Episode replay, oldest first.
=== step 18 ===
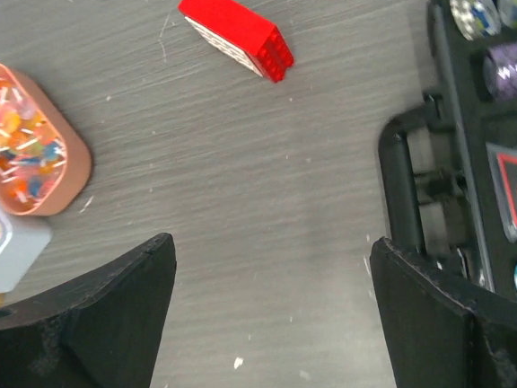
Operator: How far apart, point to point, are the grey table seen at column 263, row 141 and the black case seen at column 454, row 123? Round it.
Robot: Around 7 inches.
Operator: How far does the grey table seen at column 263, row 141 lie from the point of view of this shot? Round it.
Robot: Around 15 inches.
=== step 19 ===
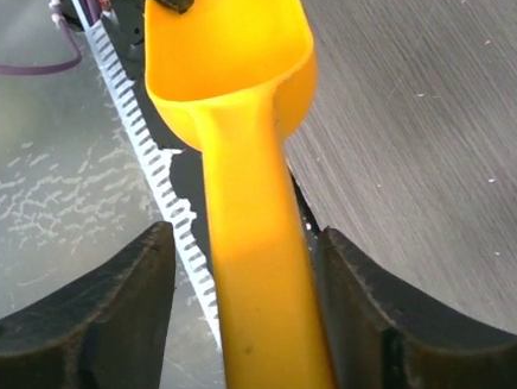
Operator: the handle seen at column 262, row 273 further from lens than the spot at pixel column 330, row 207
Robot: No.
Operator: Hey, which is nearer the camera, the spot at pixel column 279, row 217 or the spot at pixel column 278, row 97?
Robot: The spot at pixel column 279, row 217.
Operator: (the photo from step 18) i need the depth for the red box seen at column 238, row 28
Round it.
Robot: Around 13 inches.
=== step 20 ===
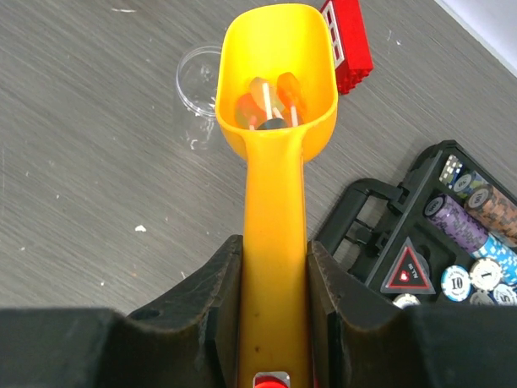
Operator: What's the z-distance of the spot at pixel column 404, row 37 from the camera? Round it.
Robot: Around 20 inches.
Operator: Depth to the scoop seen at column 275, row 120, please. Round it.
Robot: Around 7 inches.
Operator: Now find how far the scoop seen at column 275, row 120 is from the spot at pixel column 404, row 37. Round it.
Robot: Around 17 inches.
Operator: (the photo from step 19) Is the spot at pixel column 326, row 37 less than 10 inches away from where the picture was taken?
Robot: No.
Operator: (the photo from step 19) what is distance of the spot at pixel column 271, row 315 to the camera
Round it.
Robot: Around 5 inches.
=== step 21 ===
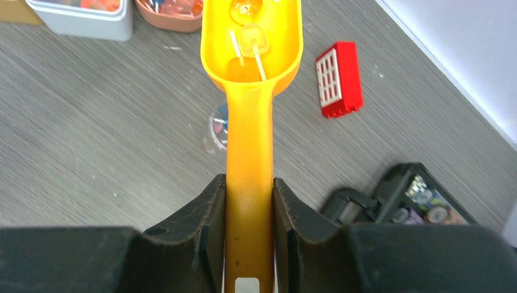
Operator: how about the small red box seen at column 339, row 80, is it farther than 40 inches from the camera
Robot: No.
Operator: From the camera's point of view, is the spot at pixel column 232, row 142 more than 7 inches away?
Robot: No.
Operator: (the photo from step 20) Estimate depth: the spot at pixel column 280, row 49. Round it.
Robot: Around 8 inches.
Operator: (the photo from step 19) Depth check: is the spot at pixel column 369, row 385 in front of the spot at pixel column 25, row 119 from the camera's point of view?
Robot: Yes.
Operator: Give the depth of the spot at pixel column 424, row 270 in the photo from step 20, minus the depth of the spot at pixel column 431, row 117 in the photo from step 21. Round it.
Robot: -4 inches.
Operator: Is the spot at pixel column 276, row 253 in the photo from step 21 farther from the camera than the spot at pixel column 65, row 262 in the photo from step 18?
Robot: No.
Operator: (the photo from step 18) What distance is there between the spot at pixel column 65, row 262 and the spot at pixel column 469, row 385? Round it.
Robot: Around 18 inches.
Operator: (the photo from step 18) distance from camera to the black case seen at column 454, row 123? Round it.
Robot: Around 11 inches.
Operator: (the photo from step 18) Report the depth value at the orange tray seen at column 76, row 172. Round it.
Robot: Around 17 inches.
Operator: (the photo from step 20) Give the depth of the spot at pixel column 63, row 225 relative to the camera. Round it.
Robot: Around 14 inches.
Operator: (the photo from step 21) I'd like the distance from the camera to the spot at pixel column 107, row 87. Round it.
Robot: Around 14 inches.
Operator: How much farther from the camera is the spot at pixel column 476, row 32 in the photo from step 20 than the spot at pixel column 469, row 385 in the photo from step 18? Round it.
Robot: 19 inches.
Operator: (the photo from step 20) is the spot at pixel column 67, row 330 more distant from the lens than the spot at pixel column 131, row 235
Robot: No.
